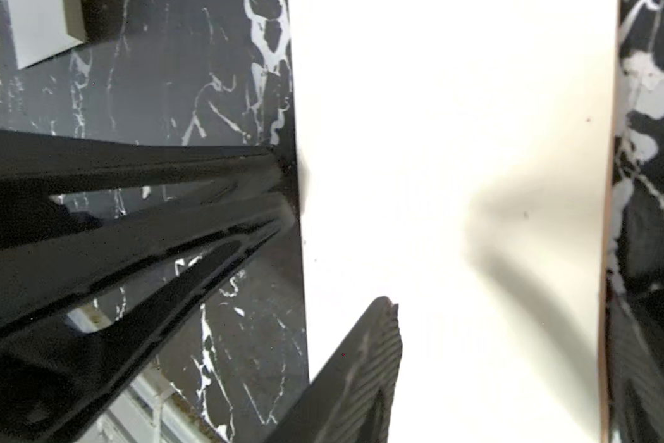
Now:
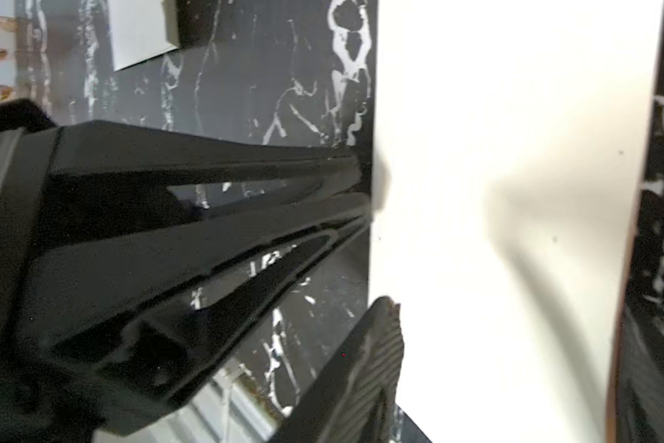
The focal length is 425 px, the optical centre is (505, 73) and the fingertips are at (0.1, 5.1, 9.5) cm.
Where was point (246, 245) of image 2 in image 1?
[133, 257]
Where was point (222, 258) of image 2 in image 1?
[102, 273]
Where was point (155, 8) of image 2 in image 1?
out of view
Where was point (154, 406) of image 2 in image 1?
out of view
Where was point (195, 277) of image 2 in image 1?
[67, 297]
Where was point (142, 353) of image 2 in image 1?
[5, 388]
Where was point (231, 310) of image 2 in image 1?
[128, 331]
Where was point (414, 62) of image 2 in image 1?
[336, 54]
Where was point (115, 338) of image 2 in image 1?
out of view
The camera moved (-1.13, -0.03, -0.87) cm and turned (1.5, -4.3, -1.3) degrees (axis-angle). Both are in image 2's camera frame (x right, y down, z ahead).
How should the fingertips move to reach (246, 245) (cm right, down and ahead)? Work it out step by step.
Same point in image 1: (133, 257)
Lens distortion: small
Without the rotation = (133, 257) rotated by (-1.5, 4.3, 1.3) degrees = (178, 251)
Shift in x = 178 - 246 = -68 px
Pixels from centre = 178 - 505 = -327 px
Depth = (focal length * move right - pixels from centre * move ahead) / shift = (425 * (-1.13) - (-327) * (-0.87)) / (-68) = (-480.25 - 284.49) / (-68) = -764.74 / (-68) = 11.2 cm
Right of the camera ~ -6.8 cm
Down from the camera ~ 4.2 cm
From the fingertips = (right, down, depth) - fingertips = (-6.8, 4.2, 11.2) - (0.1, 5.1, 9.5) = (-6.9, -0.9, 1.7) cm
Between the fingers? no
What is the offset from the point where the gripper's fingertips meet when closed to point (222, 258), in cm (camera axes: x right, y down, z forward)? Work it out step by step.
Same point in image 1: (102, 273)
Lens distortion: small
Without the rotation = (102, 273) rotated by (-1.5, 4.3, 1.3) degrees = (150, 265)
Shift in x = 150 - 222 = -72 px
Pixels from centre = 150 - 505 = -355 px
Depth = (focal length * move right - pixels from centre * move ahead) / shift = (425 * (-1.13) - (-355) * (-0.87)) / (-72) = (-480.25 - 308.85) / (-72) = -789.1 / (-72) = 11.0 cm
Right of the camera ~ -7.3 cm
Down from the camera ~ 4.5 cm
From the fingertips = (right, down, depth) - fingertips = (-7.3, 4.5, 11.0) - (0.1, 5.1, 9.5) = (-7.4, -0.6, 1.5) cm
Between the fingers? no
